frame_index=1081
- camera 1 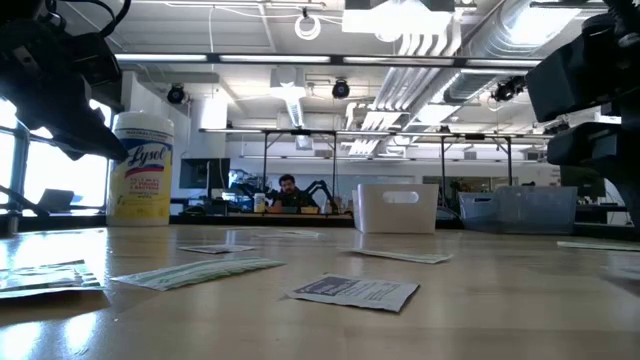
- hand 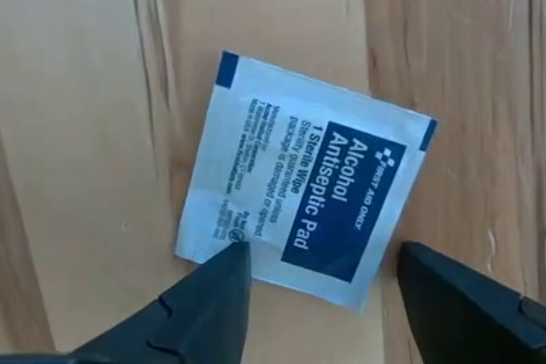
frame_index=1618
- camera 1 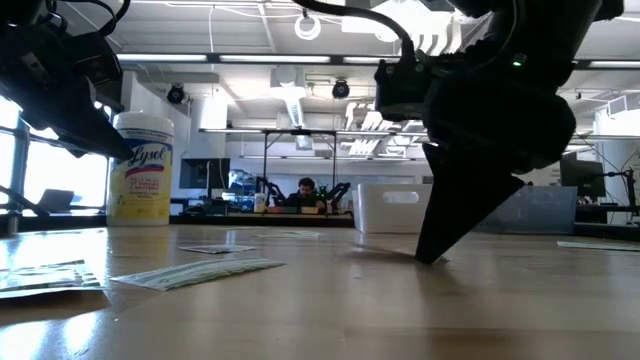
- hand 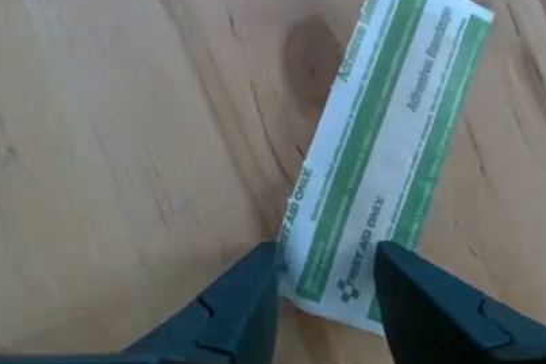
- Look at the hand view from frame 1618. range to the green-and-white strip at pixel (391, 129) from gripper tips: 34 mm
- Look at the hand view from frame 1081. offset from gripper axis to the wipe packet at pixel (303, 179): left 8 mm; up 24 mm
